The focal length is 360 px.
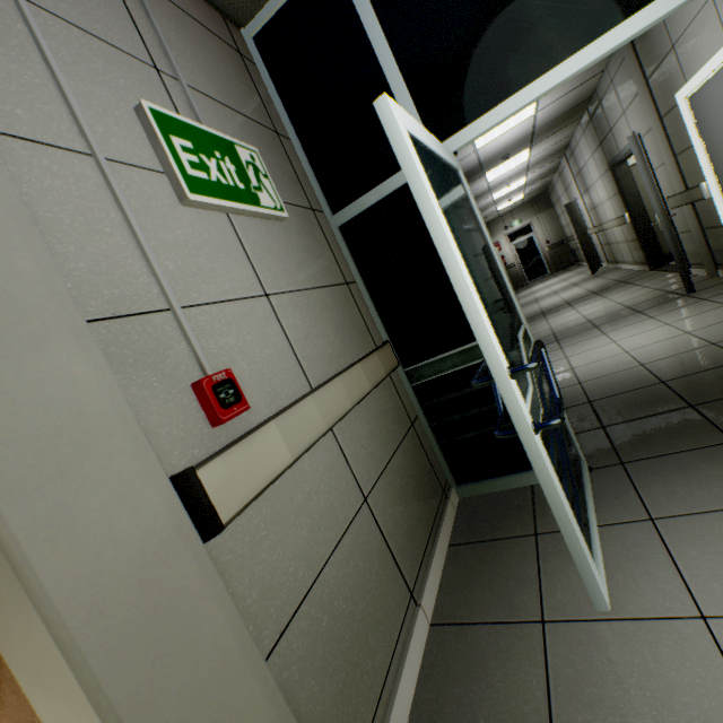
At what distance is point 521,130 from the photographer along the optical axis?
6316 millimetres

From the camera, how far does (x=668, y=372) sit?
2.85m

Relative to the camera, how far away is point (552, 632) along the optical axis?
135cm

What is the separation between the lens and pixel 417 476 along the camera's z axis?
6.89 feet

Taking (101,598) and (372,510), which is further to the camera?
(372,510)

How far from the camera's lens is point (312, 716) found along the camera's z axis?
1.00 metres

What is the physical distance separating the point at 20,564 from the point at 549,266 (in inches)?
719

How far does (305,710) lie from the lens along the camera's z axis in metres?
0.99

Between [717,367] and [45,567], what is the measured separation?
3683mm

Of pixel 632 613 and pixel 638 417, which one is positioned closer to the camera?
pixel 632 613

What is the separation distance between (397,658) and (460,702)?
248 mm

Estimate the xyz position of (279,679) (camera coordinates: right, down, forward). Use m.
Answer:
(-0.22, 0.85, 0.96)

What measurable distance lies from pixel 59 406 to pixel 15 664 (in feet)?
1.75

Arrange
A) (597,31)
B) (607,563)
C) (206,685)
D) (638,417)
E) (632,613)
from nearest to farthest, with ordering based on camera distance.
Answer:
1. (206,685)
2. (632,613)
3. (607,563)
4. (597,31)
5. (638,417)

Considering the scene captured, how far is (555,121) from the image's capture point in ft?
21.9

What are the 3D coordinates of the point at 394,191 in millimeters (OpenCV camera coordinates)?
(198, -1011, 2150)

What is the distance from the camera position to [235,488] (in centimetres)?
99

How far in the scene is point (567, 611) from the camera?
1.40 metres

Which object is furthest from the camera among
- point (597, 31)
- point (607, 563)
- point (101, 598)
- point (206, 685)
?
point (597, 31)

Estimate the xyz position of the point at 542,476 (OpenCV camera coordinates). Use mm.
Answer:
(646, 409, 1288)

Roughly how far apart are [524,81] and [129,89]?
5.76 feet

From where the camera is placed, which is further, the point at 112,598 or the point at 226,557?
the point at 226,557

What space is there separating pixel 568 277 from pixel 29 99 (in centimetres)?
1363
